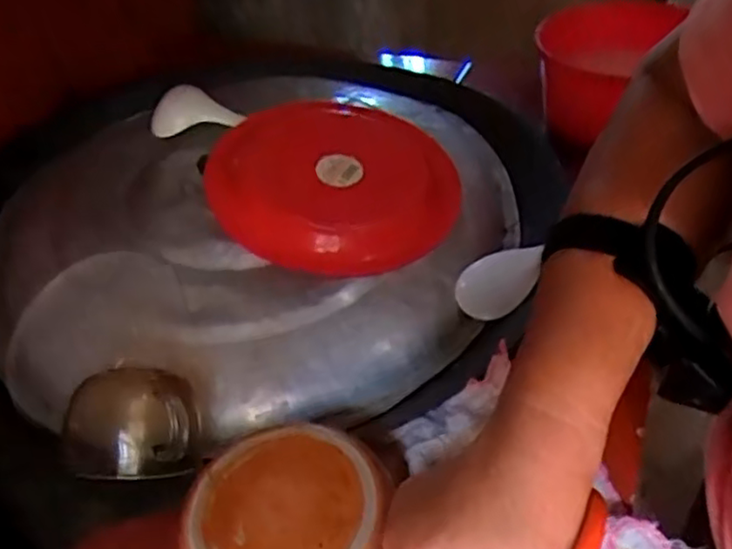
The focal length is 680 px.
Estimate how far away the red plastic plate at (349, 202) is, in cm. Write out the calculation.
Endpoints: (204, 167), (460, 210)
True size ≈ 27.2 cm
Size in pixels = √((460 − 204)² + (210 − 167)²) = 260 px
Depth = focal length × true size / size in pixels = 680 × 27.2 / 260 = 71.1 cm
